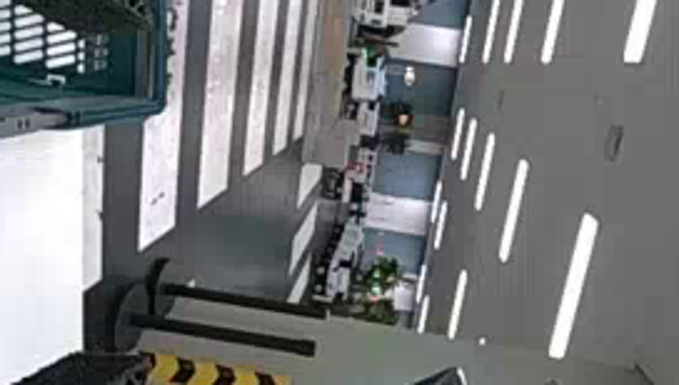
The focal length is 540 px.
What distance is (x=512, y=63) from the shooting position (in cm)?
790.8

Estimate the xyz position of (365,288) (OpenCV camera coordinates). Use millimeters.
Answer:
(536, 1955, 11012)

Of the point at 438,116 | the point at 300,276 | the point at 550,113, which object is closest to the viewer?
the point at 550,113

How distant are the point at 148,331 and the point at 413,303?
9.98 metres

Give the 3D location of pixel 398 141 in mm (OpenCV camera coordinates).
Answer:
(1270, -1108, 11695)

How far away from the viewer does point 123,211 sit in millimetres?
2352

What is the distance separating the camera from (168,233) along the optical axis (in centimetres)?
287.5

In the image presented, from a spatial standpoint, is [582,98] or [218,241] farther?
[582,98]

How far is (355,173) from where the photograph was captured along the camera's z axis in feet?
35.09

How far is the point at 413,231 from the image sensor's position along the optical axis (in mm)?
11942

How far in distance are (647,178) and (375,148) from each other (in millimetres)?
8637

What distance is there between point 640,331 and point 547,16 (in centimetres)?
454.1

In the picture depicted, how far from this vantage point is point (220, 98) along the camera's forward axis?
335.6 cm

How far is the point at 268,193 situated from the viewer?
5147 millimetres

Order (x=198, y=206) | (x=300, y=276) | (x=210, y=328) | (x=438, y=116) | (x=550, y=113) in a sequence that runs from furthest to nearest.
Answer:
(x=438, y=116) > (x=300, y=276) > (x=550, y=113) > (x=198, y=206) > (x=210, y=328)

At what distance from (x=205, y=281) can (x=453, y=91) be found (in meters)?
8.92

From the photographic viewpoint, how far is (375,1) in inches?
349.21

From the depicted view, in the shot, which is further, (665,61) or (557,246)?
(557,246)

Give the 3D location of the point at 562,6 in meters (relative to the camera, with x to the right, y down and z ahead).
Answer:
(2.463, -2.055, 5.877)

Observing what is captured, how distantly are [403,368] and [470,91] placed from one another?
357.80 inches

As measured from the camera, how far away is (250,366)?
2.68m

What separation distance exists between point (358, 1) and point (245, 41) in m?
5.64

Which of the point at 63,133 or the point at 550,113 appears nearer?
the point at 63,133
